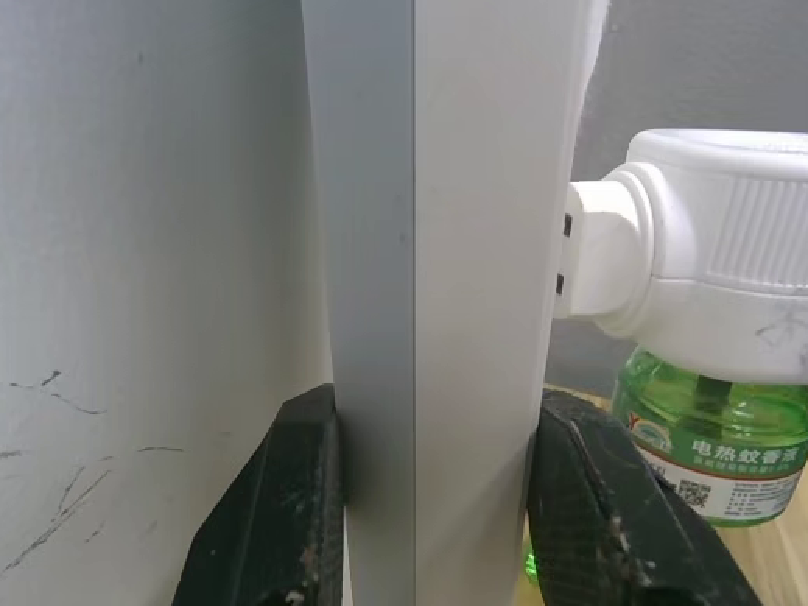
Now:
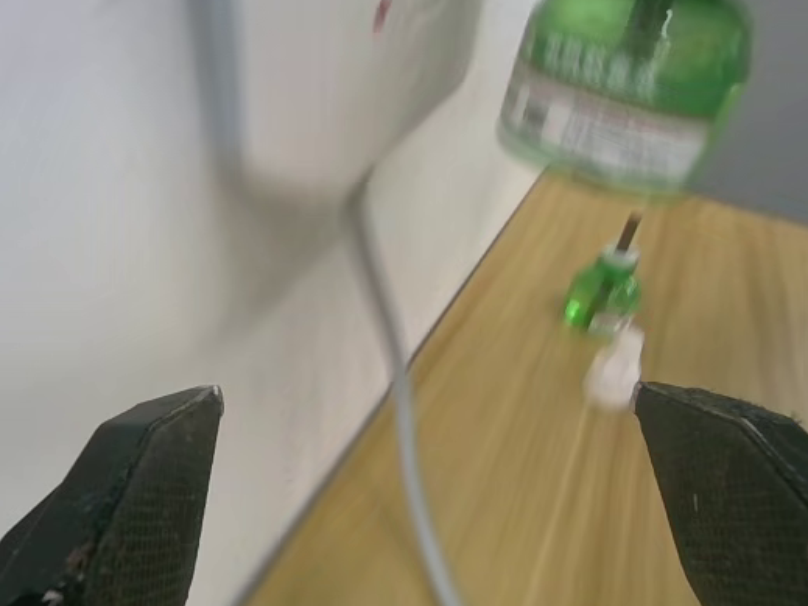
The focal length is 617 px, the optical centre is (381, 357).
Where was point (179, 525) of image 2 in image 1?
on the gripper
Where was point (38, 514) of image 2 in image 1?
on the gripper
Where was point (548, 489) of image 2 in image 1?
out of view
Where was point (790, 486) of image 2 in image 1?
on the gripper
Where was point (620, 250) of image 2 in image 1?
hidden
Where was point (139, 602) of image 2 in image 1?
on the gripper
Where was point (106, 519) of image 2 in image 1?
on the gripper
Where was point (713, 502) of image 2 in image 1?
on the gripper
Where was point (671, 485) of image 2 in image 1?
on the gripper
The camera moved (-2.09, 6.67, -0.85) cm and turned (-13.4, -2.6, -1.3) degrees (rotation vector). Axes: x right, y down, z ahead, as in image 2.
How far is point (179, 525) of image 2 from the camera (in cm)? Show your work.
In image 1: it moves with the camera, so can't triangulate
Depth by eye ≈ 8.1 cm
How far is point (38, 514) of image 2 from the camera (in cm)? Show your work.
In image 1: it moves with the camera, so can't triangulate
Depth by eye ≈ 6.6 cm
